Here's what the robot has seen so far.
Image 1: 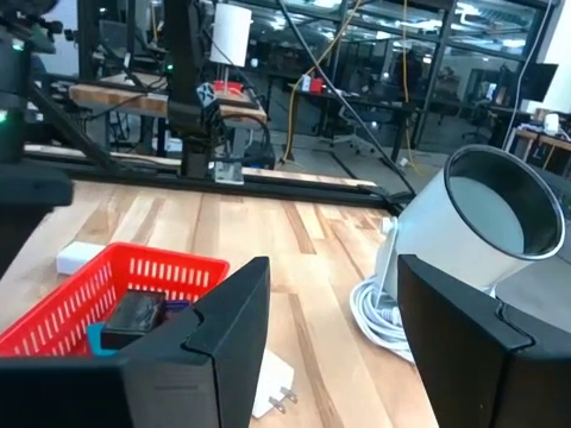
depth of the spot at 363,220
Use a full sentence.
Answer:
From where the picture was taken, the spot at 363,220 is about 685 mm away.
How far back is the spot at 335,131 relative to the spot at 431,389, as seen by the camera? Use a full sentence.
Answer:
The spot at 335,131 is farther from the camera than the spot at 431,389 by 4454 mm.
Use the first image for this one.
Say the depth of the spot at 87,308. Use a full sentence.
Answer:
From where the picture was taken, the spot at 87,308 is about 328 mm away.
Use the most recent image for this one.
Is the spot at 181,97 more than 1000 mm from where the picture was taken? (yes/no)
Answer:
no
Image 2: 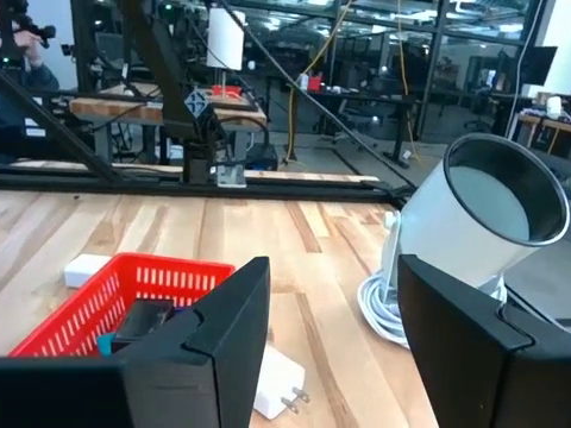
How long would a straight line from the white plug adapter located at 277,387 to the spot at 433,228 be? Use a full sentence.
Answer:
The direct distance between the white plug adapter located at 277,387 and the spot at 433,228 works out to 175 mm.
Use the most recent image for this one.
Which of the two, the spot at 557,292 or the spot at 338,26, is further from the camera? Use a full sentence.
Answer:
Of the spot at 557,292 and the spot at 338,26, the camera is farther from the spot at 338,26.
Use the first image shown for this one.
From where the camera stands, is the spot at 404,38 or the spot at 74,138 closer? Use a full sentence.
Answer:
Of the two, the spot at 404,38 and the spot at 74,138, the one nearest the camera is the spot at 74,138.
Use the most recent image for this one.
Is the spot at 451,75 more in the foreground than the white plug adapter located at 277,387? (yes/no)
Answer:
no
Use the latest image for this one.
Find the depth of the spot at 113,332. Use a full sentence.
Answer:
The distance between the lens and the spot at 113,332 is 321 mm.
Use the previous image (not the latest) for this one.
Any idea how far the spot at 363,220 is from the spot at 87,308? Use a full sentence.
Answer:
Measured in 3D, the distance from the spot at 363,220 to the spot at 87,308 is 472 mm.
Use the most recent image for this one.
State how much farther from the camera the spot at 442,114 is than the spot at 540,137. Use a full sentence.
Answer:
The depth of the spot at 442,114 exceeds that of the spot at 540,137 by 1041 mm.
